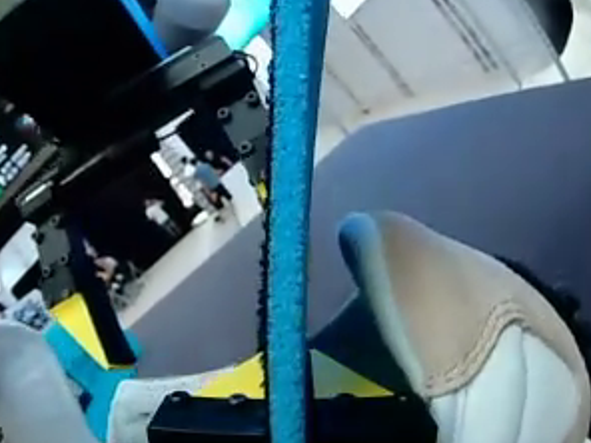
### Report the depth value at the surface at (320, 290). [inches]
The surface at (320, 290) has a depth from the camera of 15.8 in.

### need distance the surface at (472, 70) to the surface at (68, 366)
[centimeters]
In the real scene, the surface at (472, 70) and the surface at (68, 366) are separated by 400.9 cm, point to point.

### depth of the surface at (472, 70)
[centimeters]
The depth of the surface at (472, 70) is 357.3 cm.

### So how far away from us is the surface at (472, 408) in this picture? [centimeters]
The surface at (472, 408) is at a depth of 8.1 cm.

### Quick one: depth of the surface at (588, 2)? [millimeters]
From where the picture was taken, the surface at (588, 2) is about 1034 mm away.

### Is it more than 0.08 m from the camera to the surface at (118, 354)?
yes

